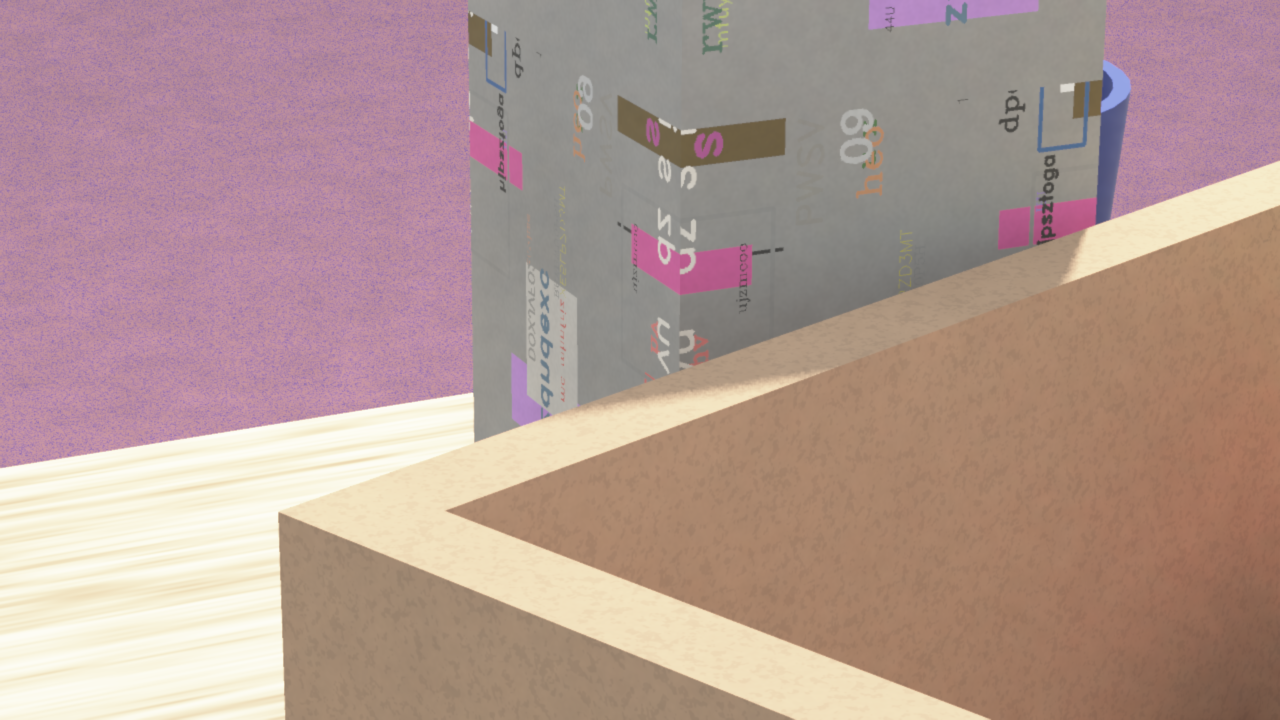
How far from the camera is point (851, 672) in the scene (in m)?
0.327

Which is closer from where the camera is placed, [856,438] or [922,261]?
[856,438]

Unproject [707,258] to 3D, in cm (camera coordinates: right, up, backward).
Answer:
(0.9, 1.4, -45.3)

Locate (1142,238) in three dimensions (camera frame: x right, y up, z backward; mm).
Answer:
(70, 17, -463)

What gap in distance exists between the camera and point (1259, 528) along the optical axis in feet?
1.625

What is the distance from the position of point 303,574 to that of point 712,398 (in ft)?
0.199

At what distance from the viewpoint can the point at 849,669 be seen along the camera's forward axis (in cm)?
32.8

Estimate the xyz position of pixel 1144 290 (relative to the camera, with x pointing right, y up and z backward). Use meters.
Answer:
(0.069, 0.010, -0.458)

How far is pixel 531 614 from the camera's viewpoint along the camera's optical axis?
340mm

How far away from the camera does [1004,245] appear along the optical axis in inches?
18.62

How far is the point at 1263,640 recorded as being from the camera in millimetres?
504

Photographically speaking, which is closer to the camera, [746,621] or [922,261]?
[746,621]

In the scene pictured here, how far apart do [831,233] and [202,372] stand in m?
2.471

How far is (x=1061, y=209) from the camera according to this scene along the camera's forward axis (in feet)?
1.560

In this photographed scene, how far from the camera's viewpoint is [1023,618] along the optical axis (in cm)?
45.5

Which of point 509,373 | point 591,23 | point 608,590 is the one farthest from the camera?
point 509,373

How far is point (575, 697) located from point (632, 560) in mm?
55

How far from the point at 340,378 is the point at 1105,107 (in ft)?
7.698

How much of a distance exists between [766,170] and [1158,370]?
0.206 ft

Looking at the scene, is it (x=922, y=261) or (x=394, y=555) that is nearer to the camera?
(x=394, y=555)

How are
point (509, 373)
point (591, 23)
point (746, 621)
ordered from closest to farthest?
point (746, 621)
point (591, 23)
point (509, 373)

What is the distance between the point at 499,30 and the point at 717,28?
0.212ft

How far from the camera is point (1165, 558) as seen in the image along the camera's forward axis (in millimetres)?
478
